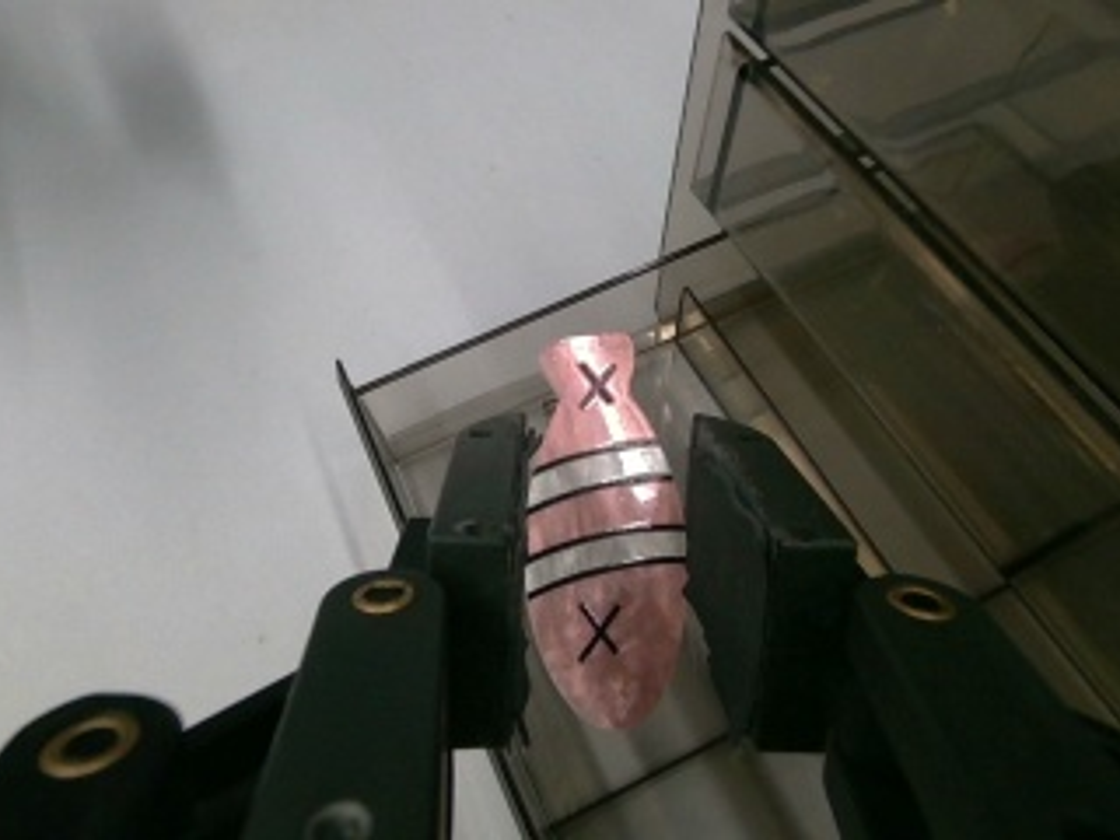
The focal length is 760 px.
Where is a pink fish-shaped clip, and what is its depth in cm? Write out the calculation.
Position in the image: (596, 526)
Endpoints: (605, 334), (605, 726)
Apparent span = 726 - 334 = 392 px
Actual span: about 4.8 cm
Depth = focal length * actual span / apparent span = 760 * 4.8 / 392 = 9.3 cm
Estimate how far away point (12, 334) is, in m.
0.179
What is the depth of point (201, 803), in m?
0.061
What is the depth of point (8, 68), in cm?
23.1
